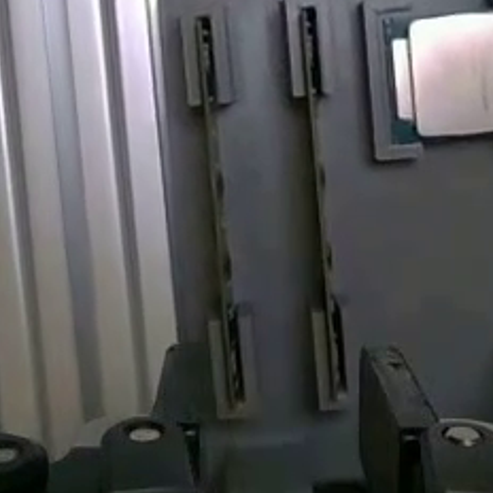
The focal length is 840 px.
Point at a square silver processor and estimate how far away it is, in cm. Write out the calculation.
Location: (464, 66)
Opposite edges: (458, 16), (468, 134)
Span in pixels = √((468 - 458)² + (134 - 16)²) = 118 px
True span ≈ 4.2 cm
Distance = focal length × true span / span in pixels = 840 × 4.2 / 118 = 29.9 cm
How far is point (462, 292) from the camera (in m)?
0.311
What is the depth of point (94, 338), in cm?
32.1
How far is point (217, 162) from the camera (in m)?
0.310
